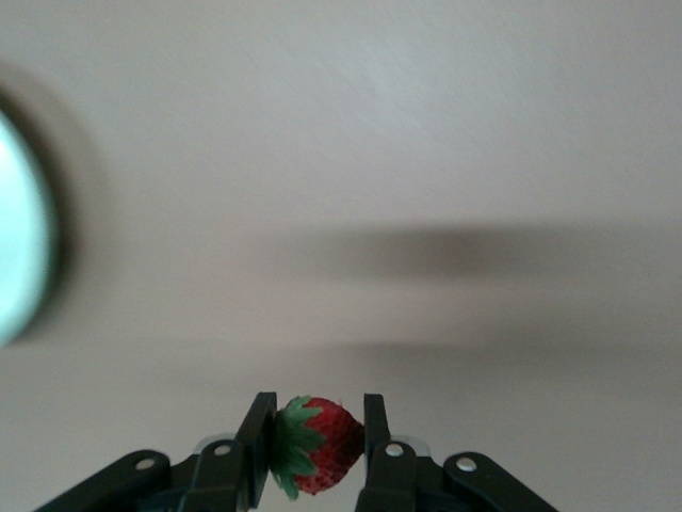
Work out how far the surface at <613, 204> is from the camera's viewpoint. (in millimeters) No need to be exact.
210 millimetres
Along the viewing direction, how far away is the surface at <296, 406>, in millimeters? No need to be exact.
147 millimetres
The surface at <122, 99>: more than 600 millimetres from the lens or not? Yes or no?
no
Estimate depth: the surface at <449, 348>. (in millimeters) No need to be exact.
243 millimetres
